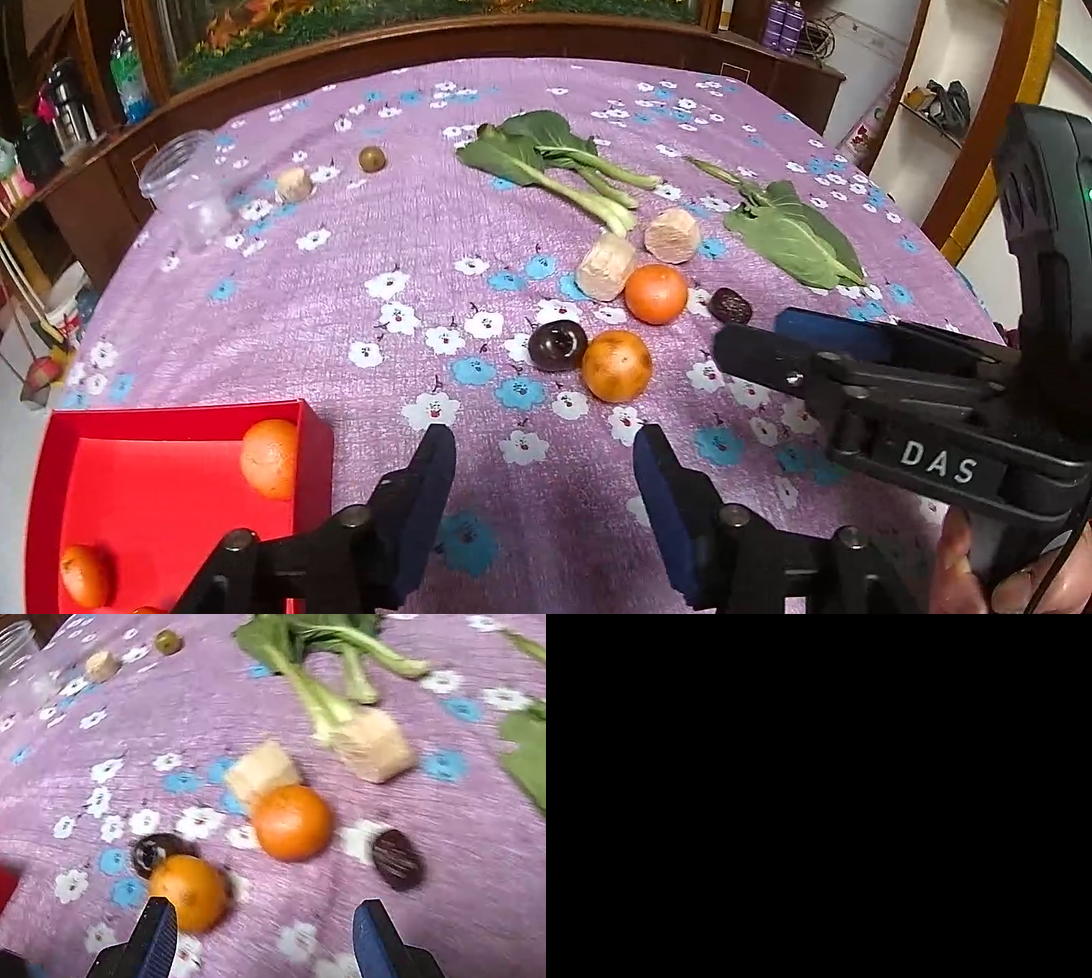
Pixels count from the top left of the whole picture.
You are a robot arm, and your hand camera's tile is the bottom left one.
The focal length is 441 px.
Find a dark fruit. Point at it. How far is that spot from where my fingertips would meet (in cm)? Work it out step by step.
Where the fingertips would meet: at (265, 914), depth ≈ 12.9 cm
Dark fruit: at (396, 859), depth ≈ 16.5 cm
Forward = object depth - fingertip depth = 16.5 - 12.9 = 3.6 cm
Right of the fingertips ≈ 5.2 cm
Down from the fingertips ≈ -1.1 cm
Total distance = √(forward² + right² + down²) = √(3.6² + 5.2² + (-1.1)²) = 6.4 cm
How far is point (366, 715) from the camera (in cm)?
20.1
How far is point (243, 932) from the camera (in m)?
0.180
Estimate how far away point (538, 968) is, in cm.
12.7
